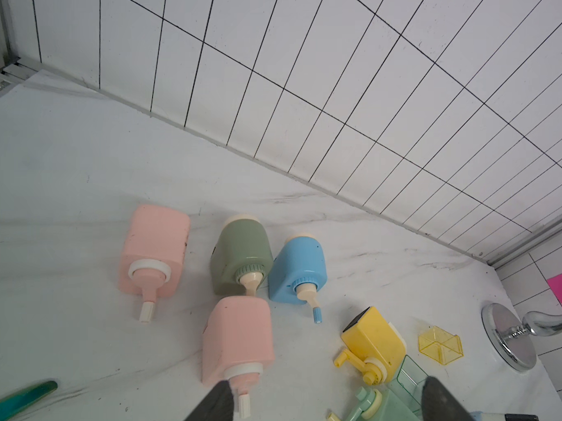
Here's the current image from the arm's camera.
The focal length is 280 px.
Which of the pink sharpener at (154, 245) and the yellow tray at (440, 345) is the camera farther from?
yellow tray
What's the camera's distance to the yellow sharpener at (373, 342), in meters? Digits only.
0.38
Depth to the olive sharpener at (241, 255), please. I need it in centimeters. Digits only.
31
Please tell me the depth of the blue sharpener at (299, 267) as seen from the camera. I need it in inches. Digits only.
13
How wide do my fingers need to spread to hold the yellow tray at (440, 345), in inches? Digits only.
2
